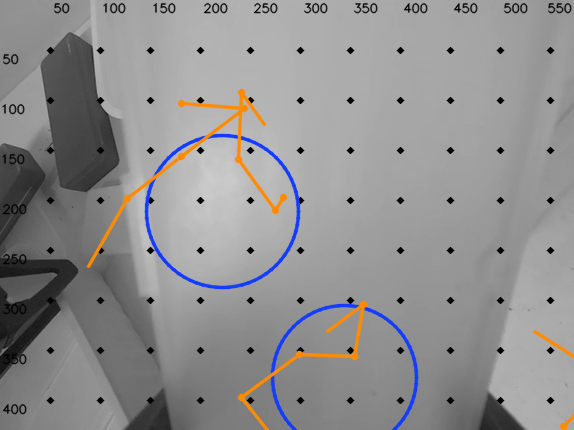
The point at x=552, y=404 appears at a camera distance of 7 inches.
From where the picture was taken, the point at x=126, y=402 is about 10 inches away.
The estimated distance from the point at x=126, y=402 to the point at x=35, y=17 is 21 inches.
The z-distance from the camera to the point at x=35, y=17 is 20 inches.
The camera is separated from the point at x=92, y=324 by 12 inches.
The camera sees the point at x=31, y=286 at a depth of 12 inches.
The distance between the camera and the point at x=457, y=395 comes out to 3 inches.
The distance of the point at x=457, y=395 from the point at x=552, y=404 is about 7 inches.
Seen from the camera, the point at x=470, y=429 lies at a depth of 3 inches.
